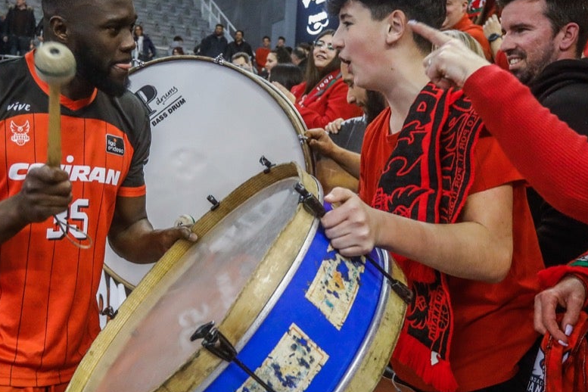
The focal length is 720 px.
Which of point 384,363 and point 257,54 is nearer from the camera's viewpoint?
point 384,363

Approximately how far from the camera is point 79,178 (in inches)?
82.0

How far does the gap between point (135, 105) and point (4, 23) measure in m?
14.1

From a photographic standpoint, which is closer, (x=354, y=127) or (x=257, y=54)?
(x=354, y=127)

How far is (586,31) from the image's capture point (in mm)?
2428

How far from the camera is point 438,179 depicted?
1.71 metres

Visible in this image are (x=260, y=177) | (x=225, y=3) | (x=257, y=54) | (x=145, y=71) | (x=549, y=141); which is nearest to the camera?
(x=549, y=141)

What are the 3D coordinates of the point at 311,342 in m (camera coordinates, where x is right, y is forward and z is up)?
(0.04, 1.36, -0.27)

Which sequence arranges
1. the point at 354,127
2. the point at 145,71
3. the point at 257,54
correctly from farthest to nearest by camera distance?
the point at 257,54
the point at 354,127
the point at 145,71

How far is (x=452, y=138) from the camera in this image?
5.66 ft

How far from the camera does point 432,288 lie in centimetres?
174

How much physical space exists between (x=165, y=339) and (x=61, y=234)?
501 millimetres

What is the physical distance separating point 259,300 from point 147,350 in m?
0.52

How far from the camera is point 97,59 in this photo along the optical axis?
2.06 metres

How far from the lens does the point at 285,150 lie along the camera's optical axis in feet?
9.10

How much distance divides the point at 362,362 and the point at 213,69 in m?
1.81

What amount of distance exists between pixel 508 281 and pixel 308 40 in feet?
35.2

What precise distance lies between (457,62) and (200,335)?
71 centimetres

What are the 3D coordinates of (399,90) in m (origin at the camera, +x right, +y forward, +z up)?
(0.30, 2.05, 0.30)

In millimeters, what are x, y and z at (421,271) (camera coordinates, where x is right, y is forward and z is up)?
(320, 1771, -187)

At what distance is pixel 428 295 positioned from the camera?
175 centimetres

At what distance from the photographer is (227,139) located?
291 cm

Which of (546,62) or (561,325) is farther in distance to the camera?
(546,62)
